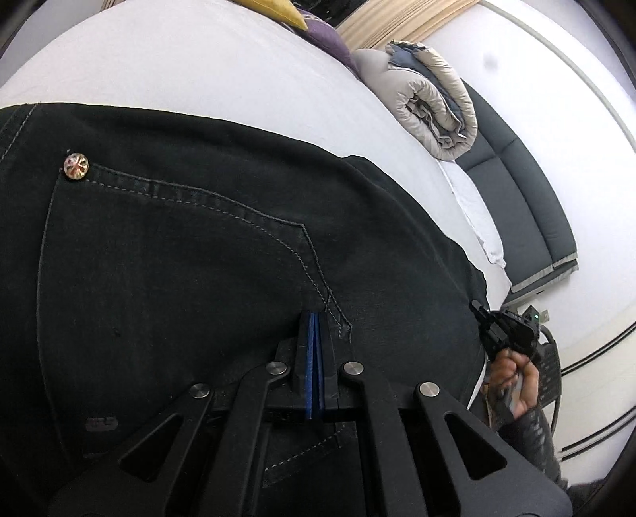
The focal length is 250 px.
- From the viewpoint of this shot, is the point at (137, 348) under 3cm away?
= no
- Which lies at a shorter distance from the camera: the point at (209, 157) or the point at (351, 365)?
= point at (351, 365)
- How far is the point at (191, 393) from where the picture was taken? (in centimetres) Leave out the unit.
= 6.6
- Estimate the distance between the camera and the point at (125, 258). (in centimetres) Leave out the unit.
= 8.9
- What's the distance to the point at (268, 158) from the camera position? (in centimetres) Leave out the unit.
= 15.9
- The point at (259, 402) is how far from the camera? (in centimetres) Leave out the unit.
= 6.6
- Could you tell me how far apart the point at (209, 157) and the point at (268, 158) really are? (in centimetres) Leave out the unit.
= 4.2
